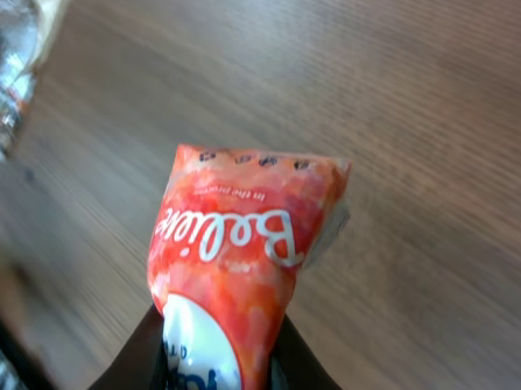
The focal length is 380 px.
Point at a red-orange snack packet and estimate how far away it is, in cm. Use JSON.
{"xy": [251, 199], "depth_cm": 8.1}
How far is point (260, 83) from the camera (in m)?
0.201
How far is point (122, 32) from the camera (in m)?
0.251
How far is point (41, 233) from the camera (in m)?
0.341
